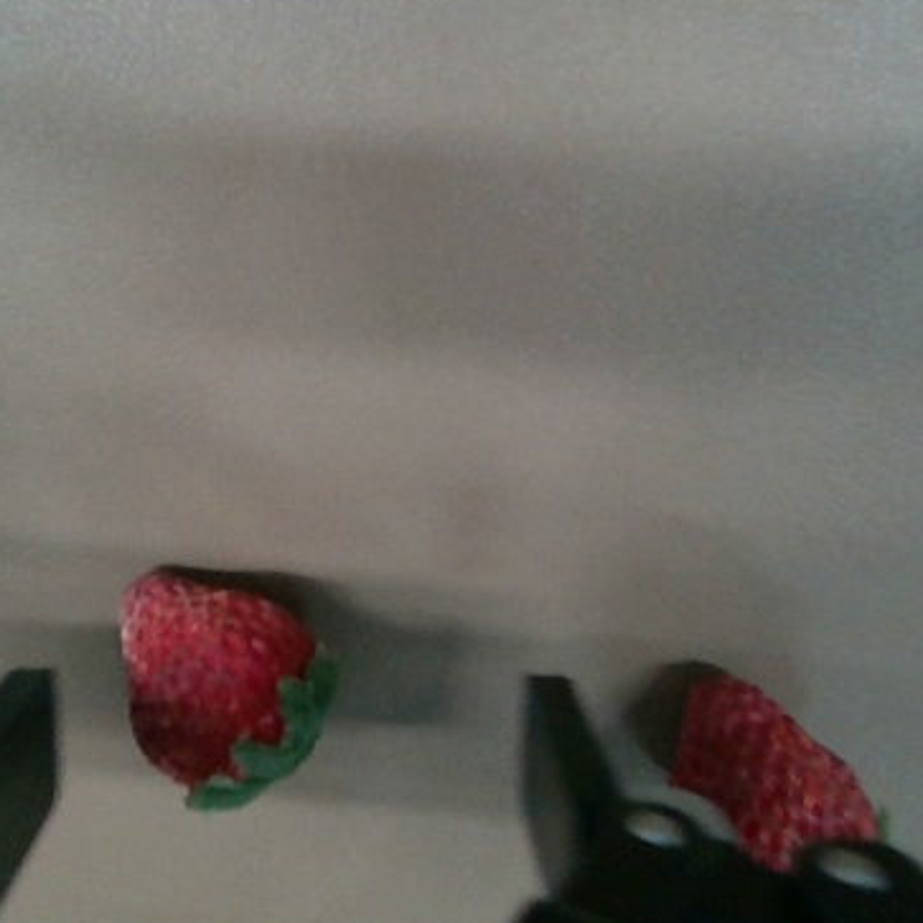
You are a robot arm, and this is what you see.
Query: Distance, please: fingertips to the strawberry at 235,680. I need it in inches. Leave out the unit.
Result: 0.9
